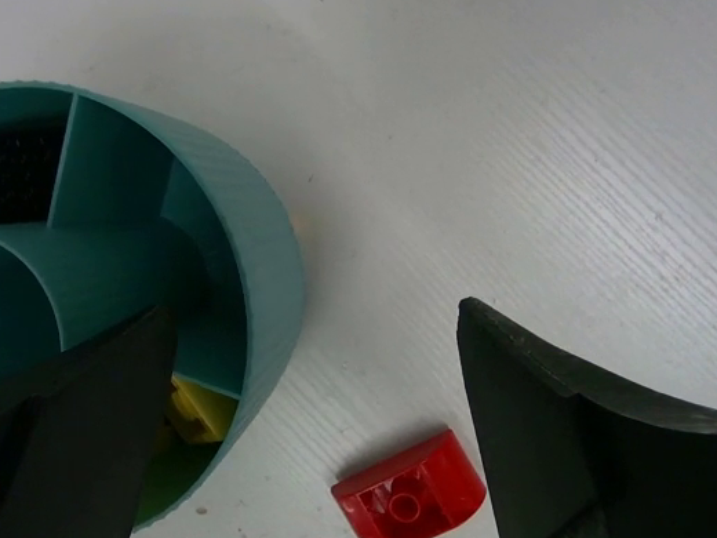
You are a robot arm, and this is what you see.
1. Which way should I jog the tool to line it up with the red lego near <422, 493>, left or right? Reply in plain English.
With the gripper as reference, the red lego near <422, 493> sits to the right.
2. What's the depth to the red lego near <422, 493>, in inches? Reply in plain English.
Along the camera's viewing axis, the red lego near <422, 493> is 8.9in out.
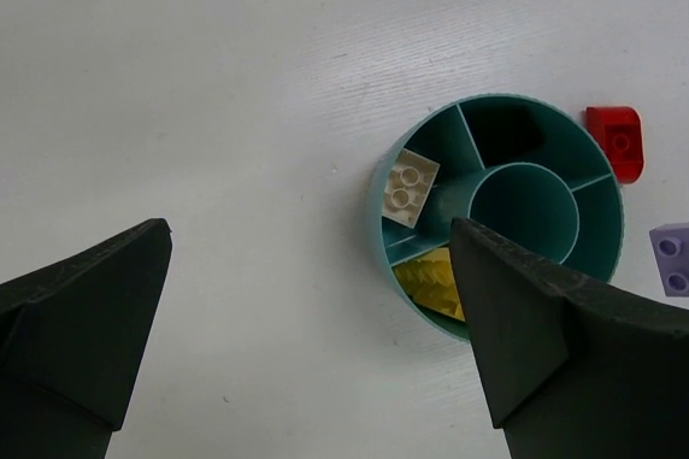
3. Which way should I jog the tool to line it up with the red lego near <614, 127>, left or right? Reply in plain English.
With the gripper as reference, the red lego near <614, 127> sits to the right.
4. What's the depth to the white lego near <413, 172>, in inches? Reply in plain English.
Along the camera's viewing axis, the white lego near <413, 172> is 12.6in out.
